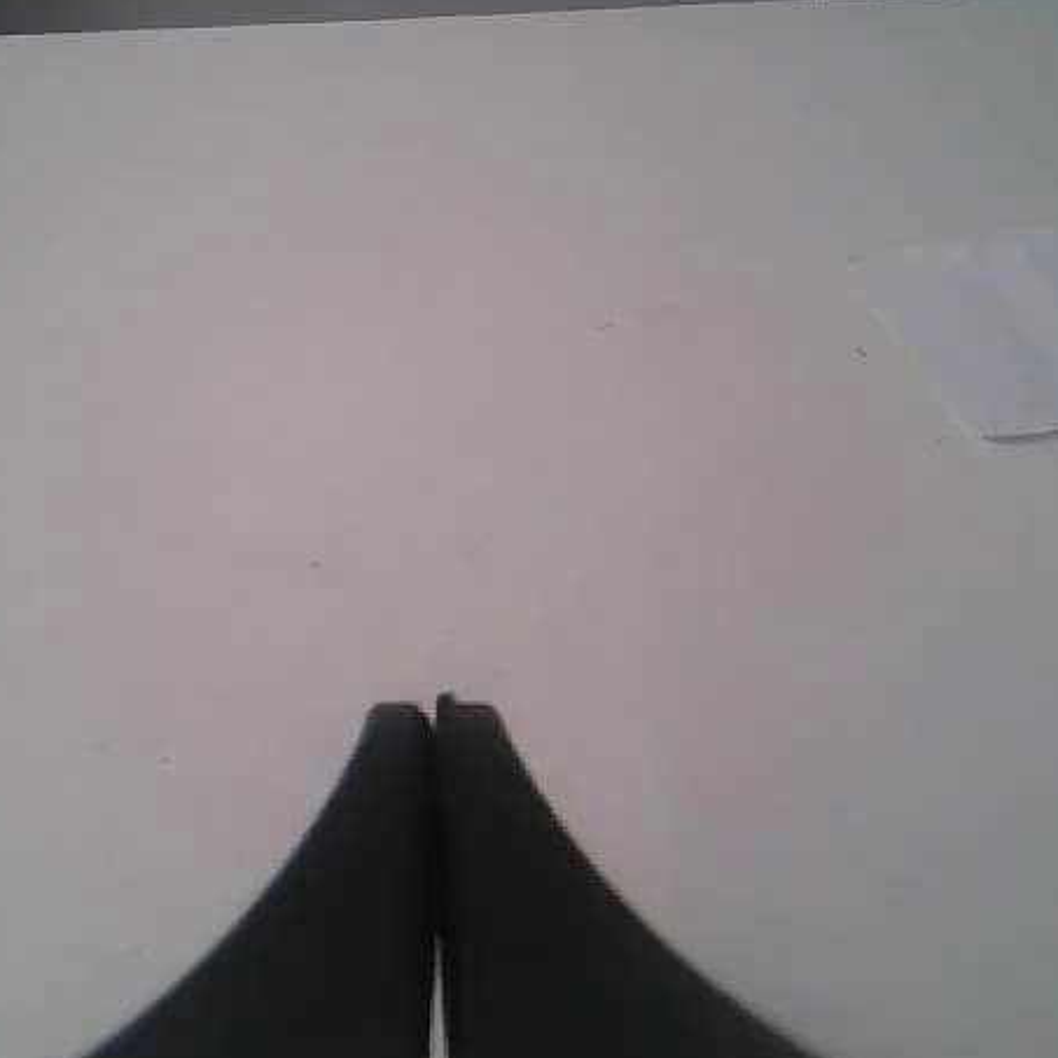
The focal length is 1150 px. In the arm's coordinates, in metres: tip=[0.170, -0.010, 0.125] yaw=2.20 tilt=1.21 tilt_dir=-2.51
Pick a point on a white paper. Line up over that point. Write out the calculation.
White paper: pixel (1033, 328)
Where the gripper would land: below the image
Gap right in the image ≈ 0.213 m
Gap up in the image ≈ 0.273 m
Image right, in the arm's axes = (cos(yaw), sin(yaw)) = (cos(2.20), sin(2.20)) = (-0.589, 0.808)
Image up, in the arm's axes = (-sin(yaw), cos(yaw)) = (-0.808, -0.589)
Move = gap right * image right + gap up * image up = 0.213 * (-0.589, 0.808) + 0.273 * (-0.808, -0.589) = (-0.346, 0.011) m
New position = tip + move = (0.170, -0.010) + (-0.346, 0.011) = (-0.176, 0.001) m
Length of the move = sqrt((-0.346)^2 + 0.011^2) = 0.346 m
Already lined up (within 0.02 m)? 0.346 >= 0.02, so no
